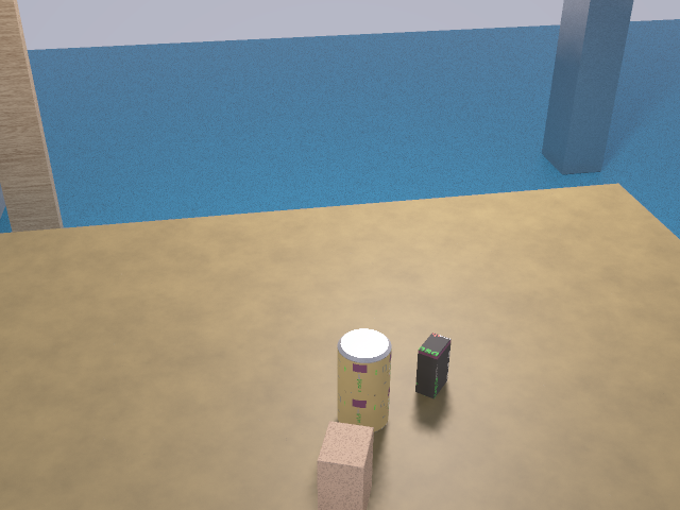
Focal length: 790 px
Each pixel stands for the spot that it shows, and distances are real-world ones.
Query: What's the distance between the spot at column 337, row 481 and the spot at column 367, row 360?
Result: 15.3 centimeters.
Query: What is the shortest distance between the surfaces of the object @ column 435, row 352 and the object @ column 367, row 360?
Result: 5.5 centimeters.
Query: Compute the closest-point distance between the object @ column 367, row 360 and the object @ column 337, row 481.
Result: 7.8 centimeters.
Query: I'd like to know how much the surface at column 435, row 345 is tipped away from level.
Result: 0°.
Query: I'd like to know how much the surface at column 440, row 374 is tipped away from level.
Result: 90°.
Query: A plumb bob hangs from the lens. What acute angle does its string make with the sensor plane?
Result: 31°.
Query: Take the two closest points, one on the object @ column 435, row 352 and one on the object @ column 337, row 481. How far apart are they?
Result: 17.5 centimeters.
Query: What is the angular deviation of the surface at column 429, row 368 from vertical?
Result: 0°.
